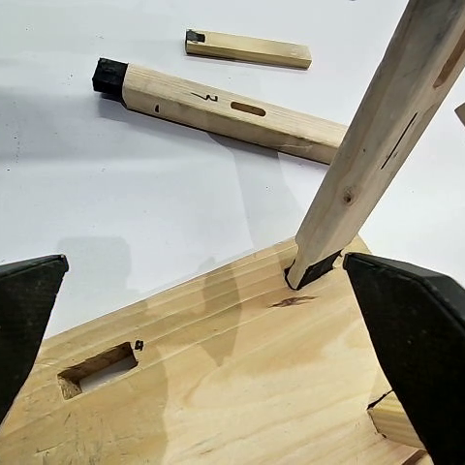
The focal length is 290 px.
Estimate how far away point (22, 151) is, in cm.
22.5
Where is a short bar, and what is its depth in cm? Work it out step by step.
Pixel: (247, 48)
Opposite edges: (185, 41), (311, 58)
Span in pixels = √((311 - 185)² + (58 - 41)²) = 127 px
Physical span ≈ 13.5 cm
Depth = focal length · physical span / span in pixels = 290 · 13.5 / 127 = 30.8 cm
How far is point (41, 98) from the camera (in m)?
0.25
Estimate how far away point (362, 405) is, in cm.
16.0
